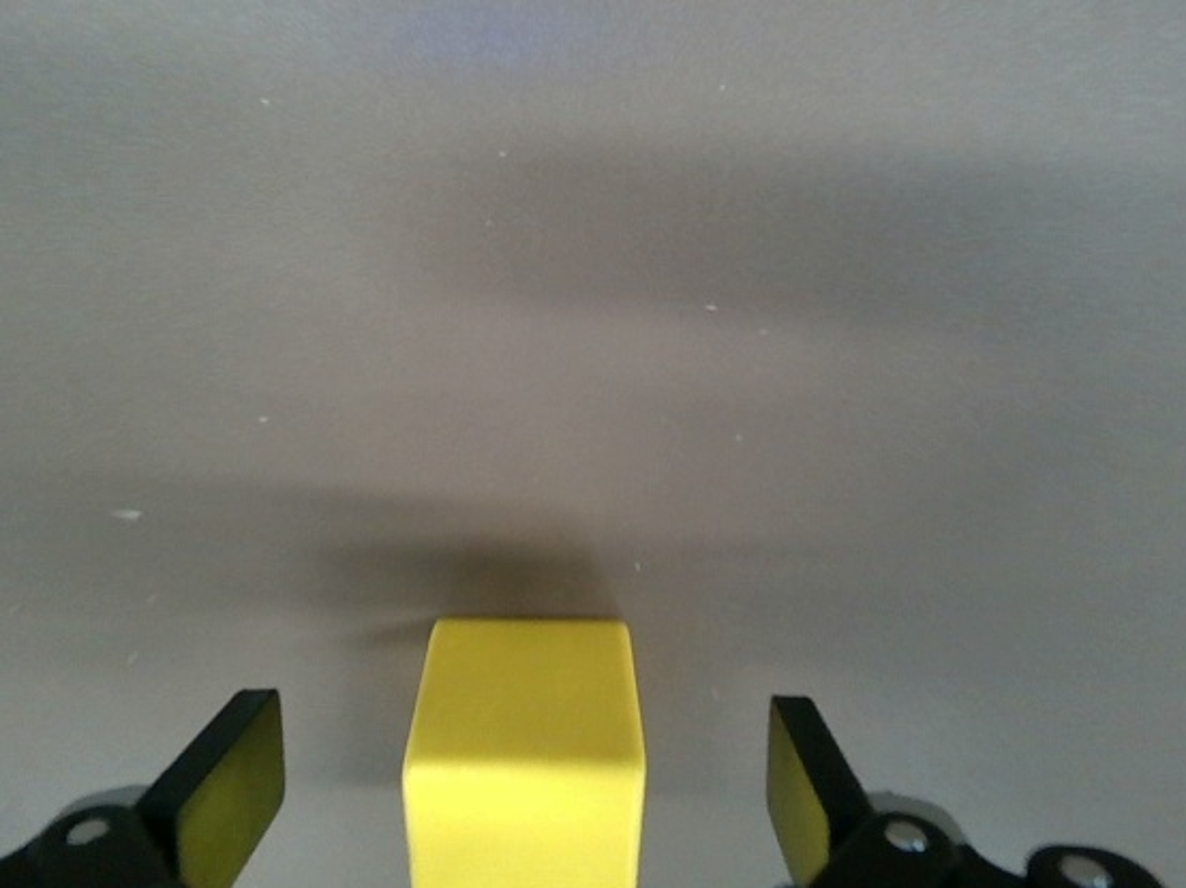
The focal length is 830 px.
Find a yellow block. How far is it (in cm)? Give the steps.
Location: (525, 773)
Opposite edges: (403, 771), (645, 771)
Apparent size = 645 − 403 = 242 px
Real size ≈ 4.9 cm
Distance from the camera = focal length × real size / apparent size = 830 × 4.9 / 242 = 16.8 cm
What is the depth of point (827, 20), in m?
0.16
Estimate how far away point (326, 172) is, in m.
0.17
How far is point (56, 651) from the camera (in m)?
0.21
